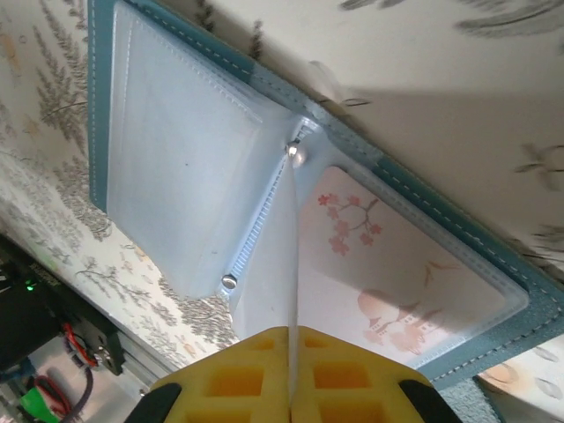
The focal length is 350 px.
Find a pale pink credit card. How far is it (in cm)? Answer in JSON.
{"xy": [397, 273], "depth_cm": 9.7}
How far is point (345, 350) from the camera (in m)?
0.075
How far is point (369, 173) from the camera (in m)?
0.090
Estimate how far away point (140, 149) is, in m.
0.128
